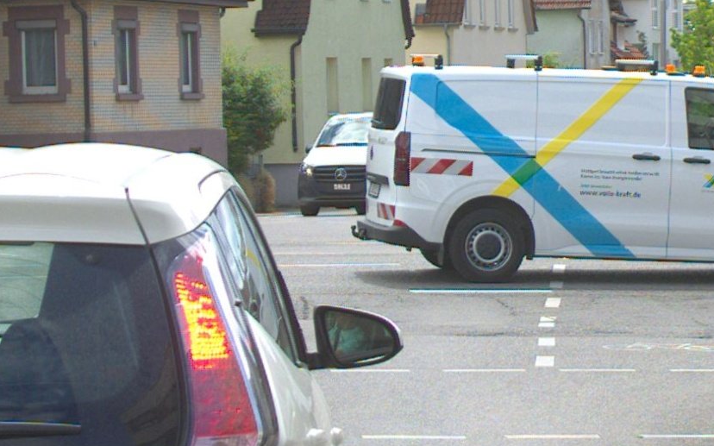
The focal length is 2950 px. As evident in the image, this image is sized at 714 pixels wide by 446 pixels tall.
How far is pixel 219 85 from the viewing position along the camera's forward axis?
68.0 metres

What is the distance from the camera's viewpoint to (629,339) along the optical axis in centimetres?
2110

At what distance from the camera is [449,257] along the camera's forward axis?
2666 cm

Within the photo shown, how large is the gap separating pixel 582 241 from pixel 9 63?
122 ft

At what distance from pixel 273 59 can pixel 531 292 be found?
49789 mm

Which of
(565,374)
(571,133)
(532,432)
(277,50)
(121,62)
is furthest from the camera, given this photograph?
(277,50)

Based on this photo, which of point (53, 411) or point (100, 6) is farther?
point (100, 6)

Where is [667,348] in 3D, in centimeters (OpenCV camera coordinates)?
(215, 86, 2042)

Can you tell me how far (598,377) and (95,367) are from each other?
13111 mm

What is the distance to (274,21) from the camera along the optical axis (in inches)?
2963

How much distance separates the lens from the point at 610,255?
26.9 meters

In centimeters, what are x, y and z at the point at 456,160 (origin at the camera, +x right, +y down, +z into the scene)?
(90, -56, 2659)

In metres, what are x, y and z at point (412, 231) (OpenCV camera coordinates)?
(0.50, 0.08, 26.62)

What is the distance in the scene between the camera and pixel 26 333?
4926mm

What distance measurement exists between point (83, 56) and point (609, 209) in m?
36.7

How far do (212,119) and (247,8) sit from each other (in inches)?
144

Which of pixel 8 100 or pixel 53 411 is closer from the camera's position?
pixel 53 411

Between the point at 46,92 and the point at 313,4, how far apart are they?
13.8 m

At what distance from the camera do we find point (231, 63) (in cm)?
6839

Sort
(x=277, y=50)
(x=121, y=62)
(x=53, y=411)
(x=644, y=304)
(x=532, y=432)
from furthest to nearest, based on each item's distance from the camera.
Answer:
(x=277, y=50), (x=121, y=62), (x=644, y=304), (x=532, y=432), (x=53, y=411)

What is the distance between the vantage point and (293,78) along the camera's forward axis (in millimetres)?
71419

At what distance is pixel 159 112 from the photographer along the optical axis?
6421 centimetres
